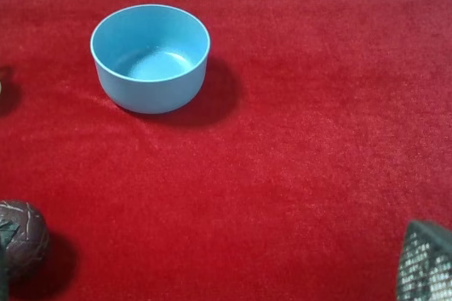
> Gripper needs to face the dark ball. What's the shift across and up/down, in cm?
Left 3.7 cm / up 0.8 cm.
